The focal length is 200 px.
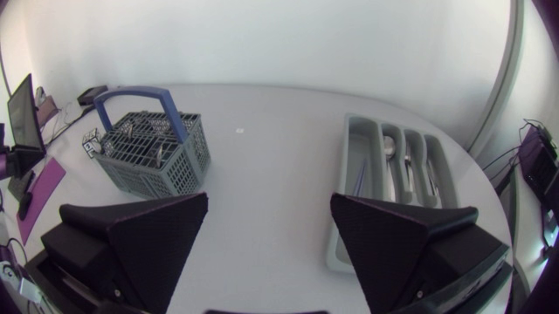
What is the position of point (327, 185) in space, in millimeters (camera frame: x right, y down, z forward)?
(110, 75, 373)

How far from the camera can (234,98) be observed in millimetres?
634

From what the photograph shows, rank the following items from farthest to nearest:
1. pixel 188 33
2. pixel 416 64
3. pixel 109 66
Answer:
pixel 109 66, pixel 188 33, pixel 416 64

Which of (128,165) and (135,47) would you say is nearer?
(128,165)

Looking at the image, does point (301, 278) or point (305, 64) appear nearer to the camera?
point (301, 278)

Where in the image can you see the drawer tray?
(345,178)

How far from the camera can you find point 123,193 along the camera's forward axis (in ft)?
1.16

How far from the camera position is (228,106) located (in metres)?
0.59

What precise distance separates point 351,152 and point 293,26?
425 mm

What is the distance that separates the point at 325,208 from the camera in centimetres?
33.5

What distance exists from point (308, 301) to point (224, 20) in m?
0.77

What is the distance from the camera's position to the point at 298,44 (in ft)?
1.91

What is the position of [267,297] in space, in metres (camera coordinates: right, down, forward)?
(-0.005, 0.216, 0.225)

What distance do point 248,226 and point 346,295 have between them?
0.649 feet

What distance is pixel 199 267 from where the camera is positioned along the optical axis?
0.844ft

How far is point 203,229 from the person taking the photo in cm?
30.7

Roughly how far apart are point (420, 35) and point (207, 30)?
29.06 inches

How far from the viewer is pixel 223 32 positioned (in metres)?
0.59
